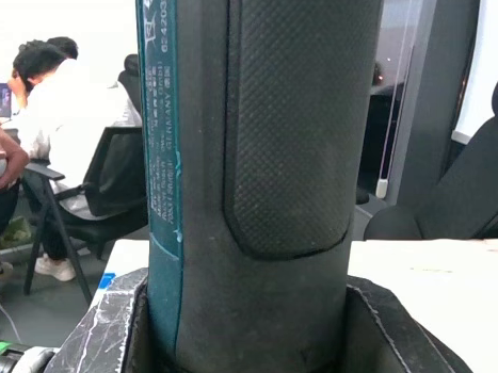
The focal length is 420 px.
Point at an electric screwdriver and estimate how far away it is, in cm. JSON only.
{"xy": [264, 61], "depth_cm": 5.5}
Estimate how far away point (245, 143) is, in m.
0.058
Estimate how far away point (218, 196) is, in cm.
6.0
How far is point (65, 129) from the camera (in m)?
1.508
